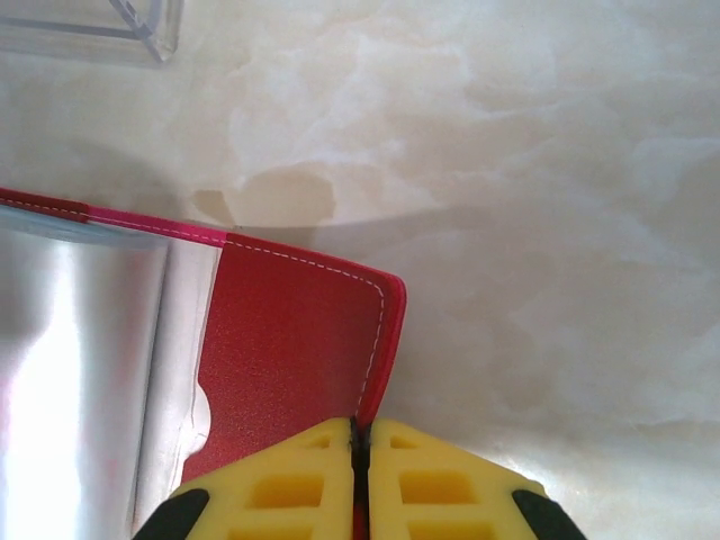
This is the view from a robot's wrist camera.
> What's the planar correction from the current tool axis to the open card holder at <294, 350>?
17 millimetres to the left, 6 millimetres up
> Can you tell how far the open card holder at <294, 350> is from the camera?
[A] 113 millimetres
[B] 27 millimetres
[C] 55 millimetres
A
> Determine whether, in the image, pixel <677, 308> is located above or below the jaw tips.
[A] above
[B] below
A
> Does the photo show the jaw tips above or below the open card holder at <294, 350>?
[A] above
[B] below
B
